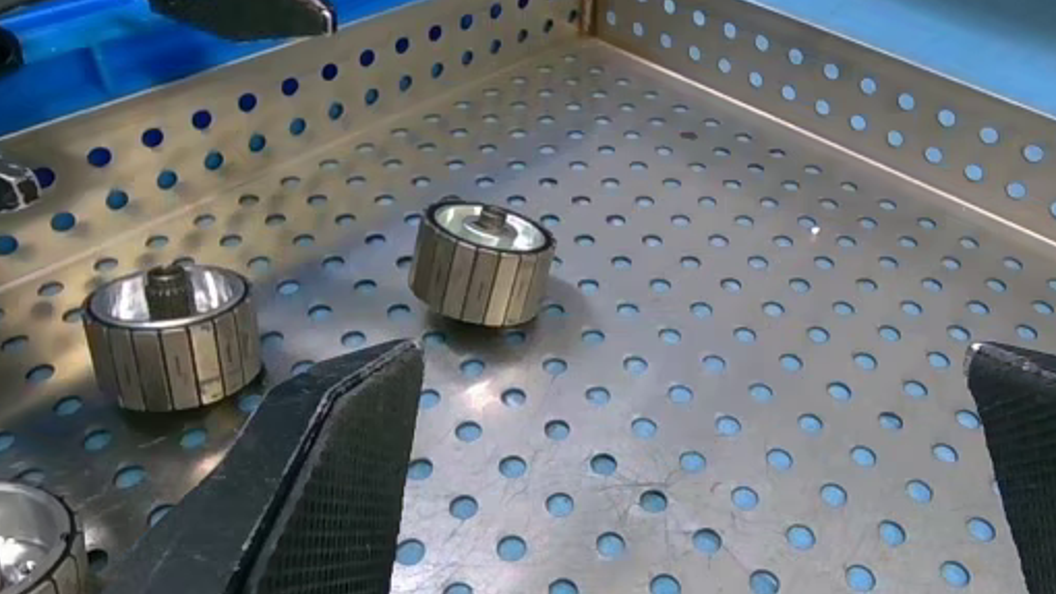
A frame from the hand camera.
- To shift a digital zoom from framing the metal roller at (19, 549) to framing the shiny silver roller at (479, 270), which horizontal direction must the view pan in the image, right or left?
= right
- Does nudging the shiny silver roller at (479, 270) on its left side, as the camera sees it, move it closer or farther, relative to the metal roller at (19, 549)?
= farther
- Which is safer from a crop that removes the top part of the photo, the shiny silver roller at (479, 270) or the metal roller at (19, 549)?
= the metal roller
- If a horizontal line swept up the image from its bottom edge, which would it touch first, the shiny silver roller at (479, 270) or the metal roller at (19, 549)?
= the metal roller
